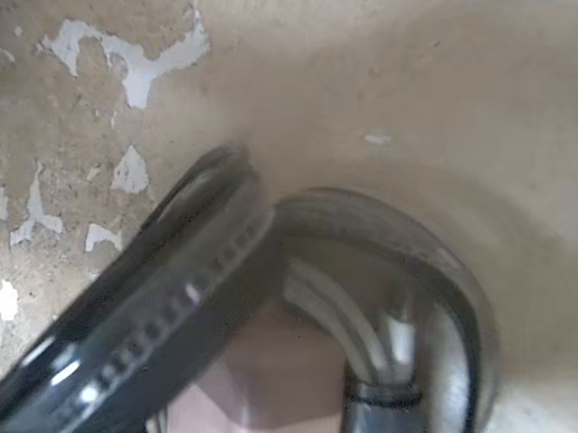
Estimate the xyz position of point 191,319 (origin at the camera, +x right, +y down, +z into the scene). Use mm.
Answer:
(-14, 13, 80)

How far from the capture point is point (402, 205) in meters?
0.147

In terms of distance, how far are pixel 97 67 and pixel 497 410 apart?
0.144 meters

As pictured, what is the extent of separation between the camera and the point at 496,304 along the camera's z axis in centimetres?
14.1

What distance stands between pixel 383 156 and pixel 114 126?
0.086 m

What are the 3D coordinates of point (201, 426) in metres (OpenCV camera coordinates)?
(-0.020, 0.043, 0.131)

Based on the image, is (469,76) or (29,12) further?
(29,12)

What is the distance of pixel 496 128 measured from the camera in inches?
5.43

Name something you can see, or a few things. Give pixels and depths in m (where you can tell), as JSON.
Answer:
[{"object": "coiled white cable", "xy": [343, 325]}, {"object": "raised lid", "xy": [150, 325], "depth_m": 0.078}]

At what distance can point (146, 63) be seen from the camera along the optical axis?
0.572 ft

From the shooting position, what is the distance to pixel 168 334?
79 millimetres

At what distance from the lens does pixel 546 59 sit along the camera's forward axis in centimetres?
13.3

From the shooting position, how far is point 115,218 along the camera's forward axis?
7.19 inches

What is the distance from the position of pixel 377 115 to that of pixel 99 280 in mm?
89

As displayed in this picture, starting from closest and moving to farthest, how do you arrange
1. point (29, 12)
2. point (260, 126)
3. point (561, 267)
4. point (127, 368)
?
point (127, 368) → point (561, 267) → point (260, 126) → point (29, 12)

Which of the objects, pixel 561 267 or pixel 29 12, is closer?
pixel 561 267

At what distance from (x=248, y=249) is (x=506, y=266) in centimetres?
7.4

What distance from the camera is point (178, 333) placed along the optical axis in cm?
8.0
